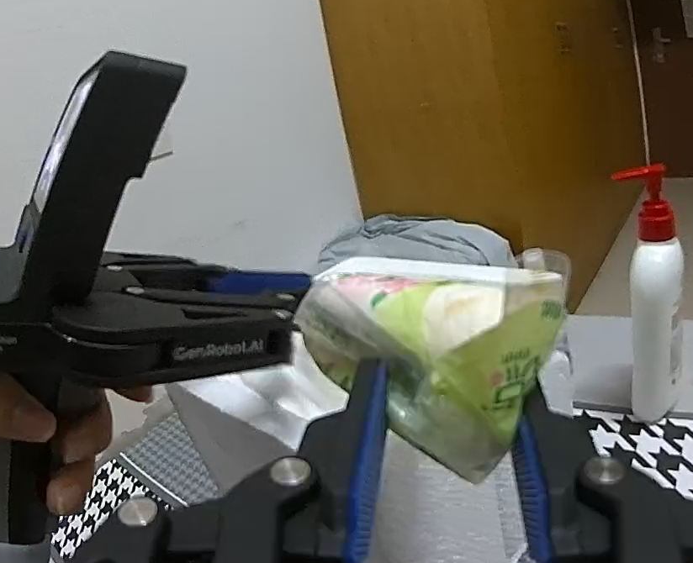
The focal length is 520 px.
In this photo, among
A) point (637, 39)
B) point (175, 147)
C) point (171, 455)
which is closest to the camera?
point (171, 455)

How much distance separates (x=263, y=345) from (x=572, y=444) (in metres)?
0.107

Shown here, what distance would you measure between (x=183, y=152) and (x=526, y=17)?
115.2cm

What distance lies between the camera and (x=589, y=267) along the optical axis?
210.3 cm

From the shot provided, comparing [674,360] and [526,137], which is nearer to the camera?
[674,360]

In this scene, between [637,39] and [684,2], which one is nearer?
[684,2]

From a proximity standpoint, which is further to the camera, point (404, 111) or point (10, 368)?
point (404, 111)

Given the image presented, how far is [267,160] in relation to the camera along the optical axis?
149.4 centimetres

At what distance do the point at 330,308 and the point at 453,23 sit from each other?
1424 millimetres

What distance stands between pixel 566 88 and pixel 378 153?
82.7cm

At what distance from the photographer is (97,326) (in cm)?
13.9

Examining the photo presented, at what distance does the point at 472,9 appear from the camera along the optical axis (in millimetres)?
1267

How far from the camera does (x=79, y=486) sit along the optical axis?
0.570 feet

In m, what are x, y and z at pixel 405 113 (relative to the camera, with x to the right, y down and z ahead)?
(0.178, -0.528, 1.559)

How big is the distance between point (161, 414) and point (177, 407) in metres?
1.094

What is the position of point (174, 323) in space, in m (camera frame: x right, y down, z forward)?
(-0.053, 0.013, 0.152)

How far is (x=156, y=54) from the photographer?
117.5cm

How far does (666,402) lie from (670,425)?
20 mm

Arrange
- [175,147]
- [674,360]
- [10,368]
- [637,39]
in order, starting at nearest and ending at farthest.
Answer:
[10,368] < [674,360] < [175,147] < [637,39]

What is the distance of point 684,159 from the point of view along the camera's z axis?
309.2cm

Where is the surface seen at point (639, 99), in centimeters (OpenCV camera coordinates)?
(205.6, -129.7, 307.5)

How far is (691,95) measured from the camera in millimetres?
2856

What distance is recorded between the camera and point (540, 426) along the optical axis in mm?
90
